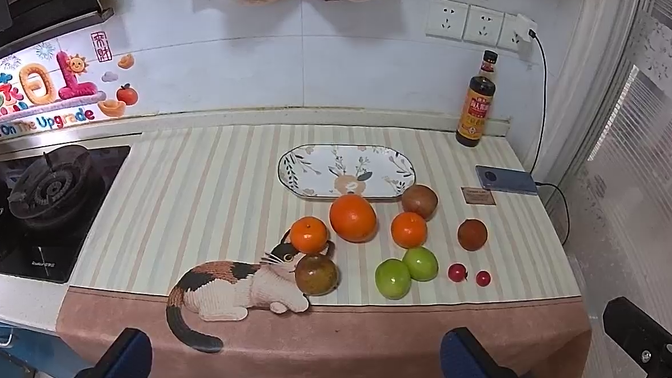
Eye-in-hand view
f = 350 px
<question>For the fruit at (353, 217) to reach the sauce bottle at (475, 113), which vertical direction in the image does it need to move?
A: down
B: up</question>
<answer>B</answer>
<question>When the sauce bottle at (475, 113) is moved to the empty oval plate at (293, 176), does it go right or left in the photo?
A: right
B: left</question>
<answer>B</answer>
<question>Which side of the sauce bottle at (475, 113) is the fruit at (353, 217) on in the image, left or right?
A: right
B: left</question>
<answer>B</answer>
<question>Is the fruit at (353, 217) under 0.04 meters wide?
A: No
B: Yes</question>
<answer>A</answer>
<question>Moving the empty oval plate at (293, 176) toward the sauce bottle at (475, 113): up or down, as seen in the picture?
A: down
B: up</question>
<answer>B</answer>
